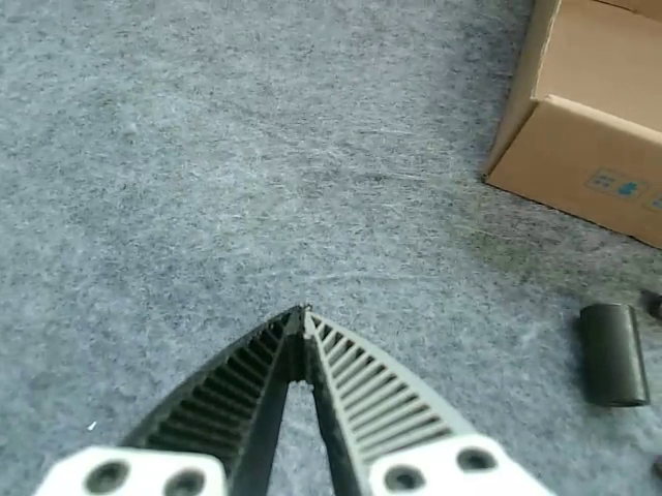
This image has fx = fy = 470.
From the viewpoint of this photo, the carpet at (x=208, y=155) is twenty centimetres away.
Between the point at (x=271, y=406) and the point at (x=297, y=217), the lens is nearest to the point at (x=271, y=406).
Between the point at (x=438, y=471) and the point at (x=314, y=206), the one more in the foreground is the point at (x=438, y=471).
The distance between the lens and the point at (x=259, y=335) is twelve centimetres.
